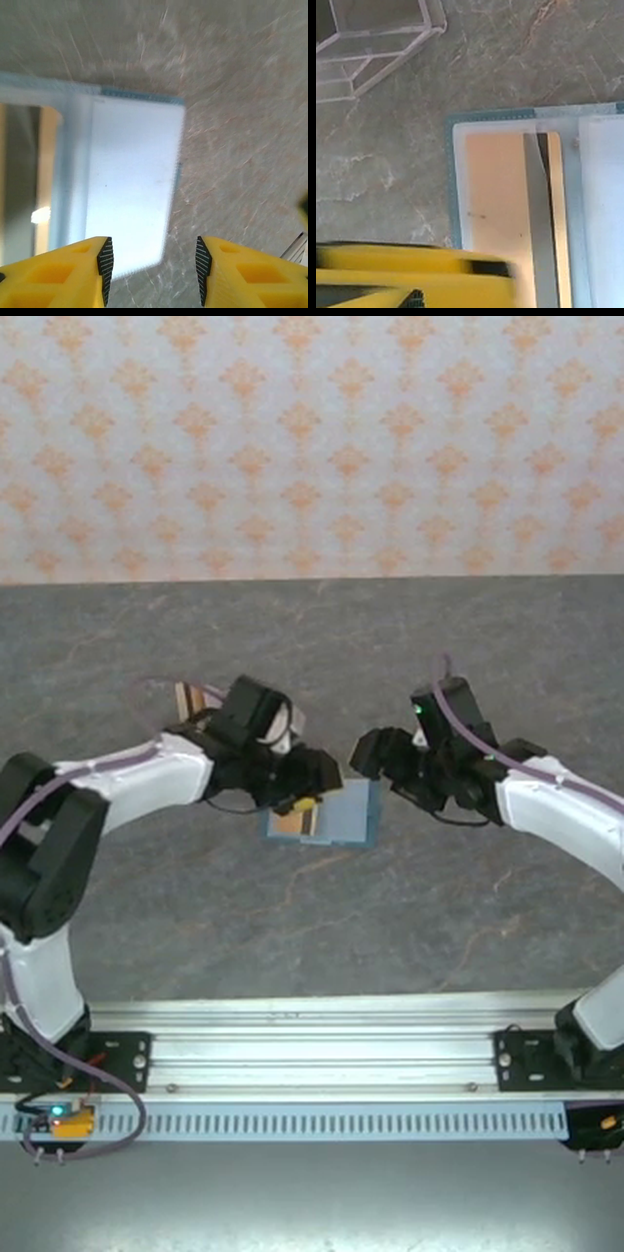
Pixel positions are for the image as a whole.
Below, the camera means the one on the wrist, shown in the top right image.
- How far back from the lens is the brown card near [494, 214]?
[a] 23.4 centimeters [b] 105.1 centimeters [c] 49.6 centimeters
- a
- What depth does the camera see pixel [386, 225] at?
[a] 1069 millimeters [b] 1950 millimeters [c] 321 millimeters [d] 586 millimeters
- c
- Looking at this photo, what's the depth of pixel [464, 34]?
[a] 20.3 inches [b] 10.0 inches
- b
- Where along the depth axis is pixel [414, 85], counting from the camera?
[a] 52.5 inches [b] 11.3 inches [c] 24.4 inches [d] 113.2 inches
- b
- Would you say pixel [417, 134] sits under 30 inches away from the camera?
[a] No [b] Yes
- b
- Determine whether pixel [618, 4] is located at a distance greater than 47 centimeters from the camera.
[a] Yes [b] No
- b
